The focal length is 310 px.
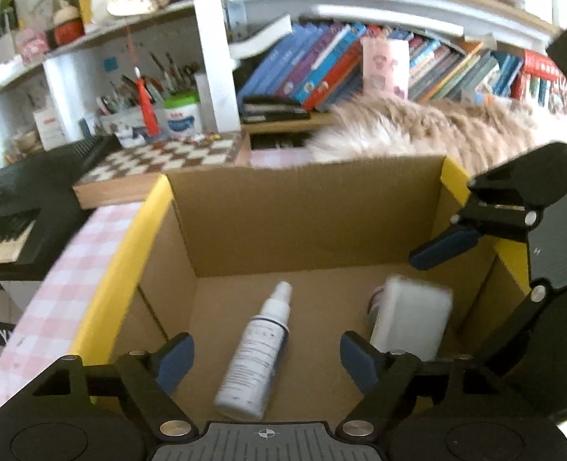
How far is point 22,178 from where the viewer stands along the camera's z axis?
1.686ft

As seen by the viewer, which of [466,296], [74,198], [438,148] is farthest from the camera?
[74,198]

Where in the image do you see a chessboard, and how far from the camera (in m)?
[167, 157], 0.447 m

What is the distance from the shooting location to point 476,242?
0.150 meters

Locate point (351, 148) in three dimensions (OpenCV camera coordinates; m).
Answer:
(0.090, -0.109, 0.394)

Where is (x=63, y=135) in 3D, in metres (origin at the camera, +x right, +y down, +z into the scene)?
(-0.529, -0.249, 0.598)

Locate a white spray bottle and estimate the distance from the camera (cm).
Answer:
(254, 349), 19.3 cm

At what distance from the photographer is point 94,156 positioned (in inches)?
19.82

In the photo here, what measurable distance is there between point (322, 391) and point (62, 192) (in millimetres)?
503

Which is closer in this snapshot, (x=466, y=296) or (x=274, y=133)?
(x=466, y=296)

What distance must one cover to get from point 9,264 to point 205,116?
1.483 feet

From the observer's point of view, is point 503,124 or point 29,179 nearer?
point 503,124

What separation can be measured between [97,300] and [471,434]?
0.152 meters

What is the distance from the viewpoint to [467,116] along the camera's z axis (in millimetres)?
378

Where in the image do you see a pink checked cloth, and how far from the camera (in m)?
(67, 274), 0.313 m

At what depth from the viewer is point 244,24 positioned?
2.082 ft

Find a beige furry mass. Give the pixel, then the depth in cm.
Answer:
[433,128], 36.3 cm

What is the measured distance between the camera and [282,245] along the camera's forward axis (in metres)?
0.272

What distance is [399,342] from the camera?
0.163m

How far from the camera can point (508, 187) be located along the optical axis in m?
0.129

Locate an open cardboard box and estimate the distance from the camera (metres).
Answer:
(308, 207), 0.248 metres

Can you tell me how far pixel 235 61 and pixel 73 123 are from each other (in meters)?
0.432
